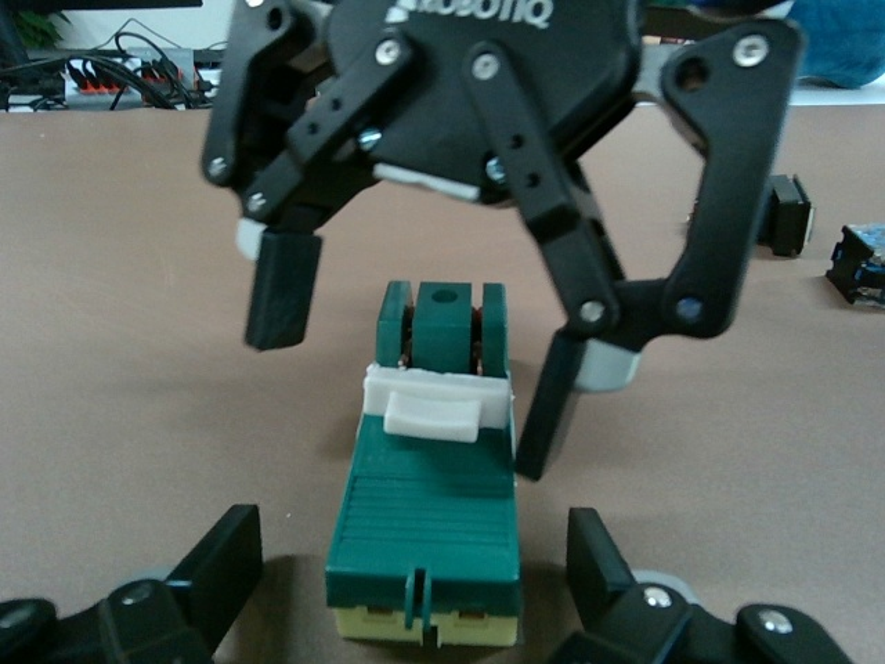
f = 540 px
How far off is the load switch located at column 430, row 513 from the fingertips in each gripper direction? (Unit: cm)
Answer: right: 0.7, up: 2.4, back: 3.6
